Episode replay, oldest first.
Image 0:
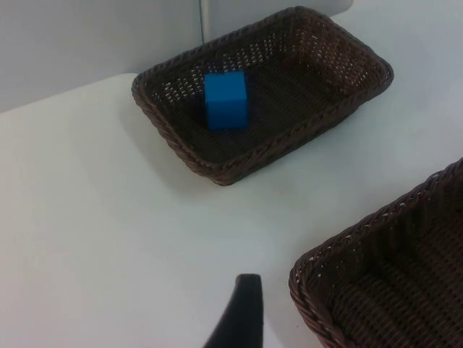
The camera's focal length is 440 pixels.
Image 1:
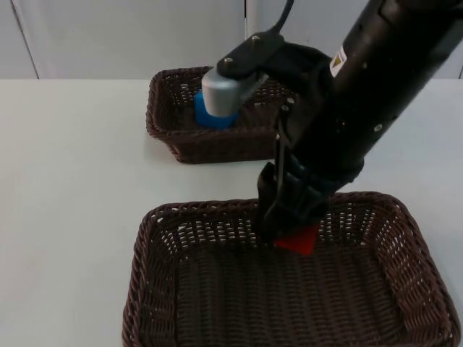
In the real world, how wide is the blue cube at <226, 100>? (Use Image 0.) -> 0.051 m.
